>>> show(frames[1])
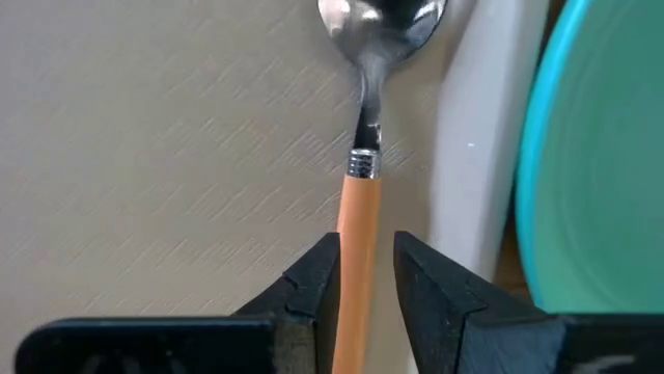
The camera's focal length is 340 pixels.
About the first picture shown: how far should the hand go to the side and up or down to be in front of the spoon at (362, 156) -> Translate 1mm to the left and 24mm up.
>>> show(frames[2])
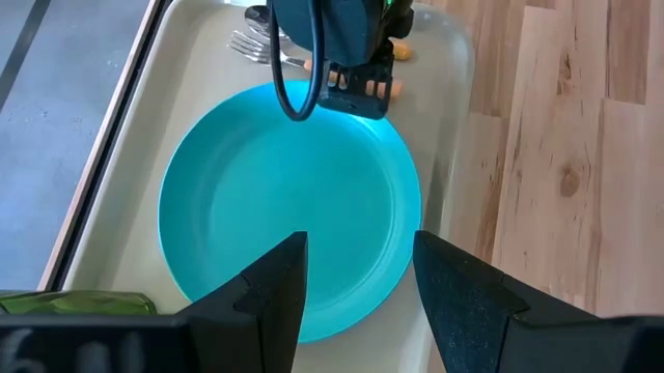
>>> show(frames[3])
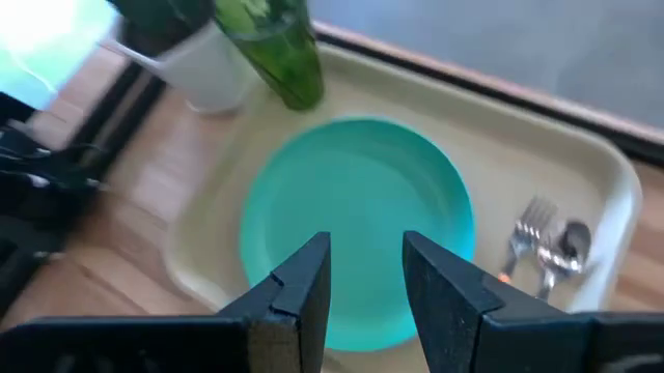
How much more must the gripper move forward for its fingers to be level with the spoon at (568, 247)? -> Around 191mm forward.
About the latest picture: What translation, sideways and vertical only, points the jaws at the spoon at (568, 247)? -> The move is 215mm to the right and 113mm down.
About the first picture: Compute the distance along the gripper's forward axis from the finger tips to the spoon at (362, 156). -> Estimated 21mm.
